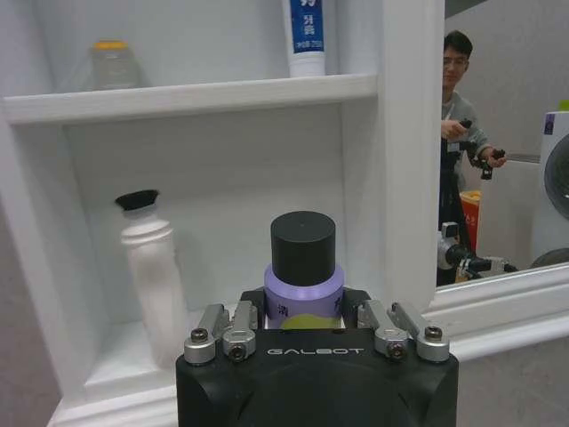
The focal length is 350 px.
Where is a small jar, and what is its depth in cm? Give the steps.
Location: (113, 64)
Endpoints: (91, 65), (137, 63)
Size in the image = sqrt((137 - 91)^2 + (65 - 63)^2) = 46 px
True size ≈ 3.7 cm
Depth = focal length * true size / size in the image = 350 * 3.7 / 46 = 28.2 cm
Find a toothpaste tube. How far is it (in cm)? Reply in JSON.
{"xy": [305, 36], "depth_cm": 29.0}
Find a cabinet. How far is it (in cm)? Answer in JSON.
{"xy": [187, 96], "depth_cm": 26.1}
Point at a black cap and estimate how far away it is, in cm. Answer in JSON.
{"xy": [303, 277], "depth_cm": 18.5}
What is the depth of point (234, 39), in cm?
31.5
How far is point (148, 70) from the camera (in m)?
0.31
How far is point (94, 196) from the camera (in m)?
0.33
